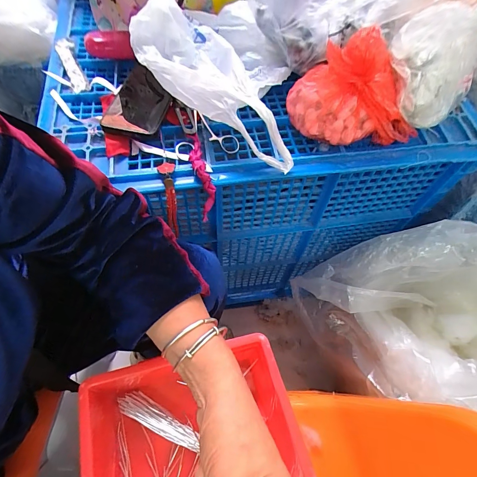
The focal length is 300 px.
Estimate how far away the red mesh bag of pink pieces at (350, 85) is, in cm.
39.4
